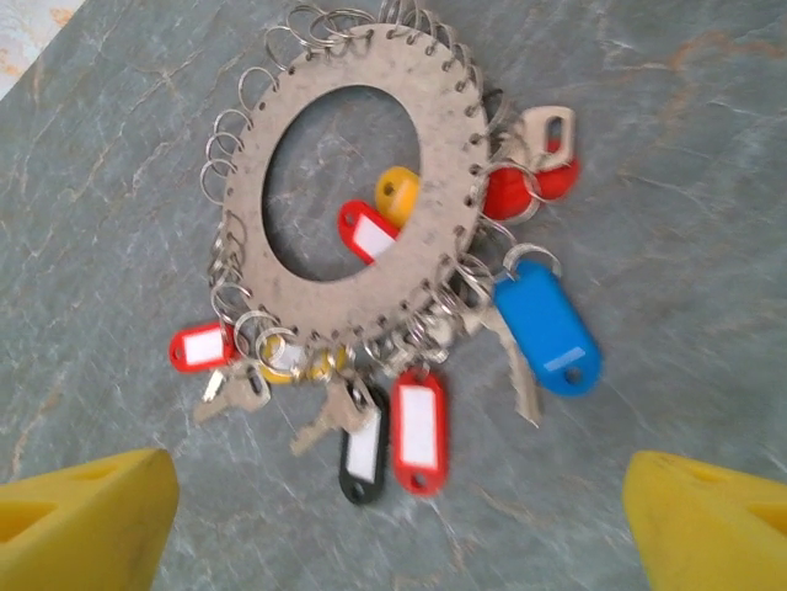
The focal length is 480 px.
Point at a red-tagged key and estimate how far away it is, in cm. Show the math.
Pixel: (419, 413)
Edges: (417, 368), (421, 495)
Apparent span = √((421 - 417)² + (495 - 368)²) = 127 px
Physical span ≈ 4.8 cm
Depth = focal length · physical span / apparent span = 480 · 4.8 / 127 = 18.1 cm
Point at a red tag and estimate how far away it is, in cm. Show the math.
Pixel: (198, 350)
Edges: (197, 328), (206, 369)
Apparent span = √((206 - 197)² + (369 - 328)²) = 42 px
Physical span ≈ 2.2 cm
Depth = focal length · physical span / apparent span = 480 · 2.2 / 42 = 25.1 cm
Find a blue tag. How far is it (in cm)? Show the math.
Pixel: (561, 351)
Edges: (516, 273), (584, 393)
Apparent span = √((584 - 516)² + (393 - 273)²) = 138 px
Physical span ≈ 4.6 cm
Depth = focal length · physical span / apparent span = 480 · 4.6 / 138 = 16.0 cm
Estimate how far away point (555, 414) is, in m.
0.16
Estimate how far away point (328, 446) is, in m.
0.21
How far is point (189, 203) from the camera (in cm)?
26.3
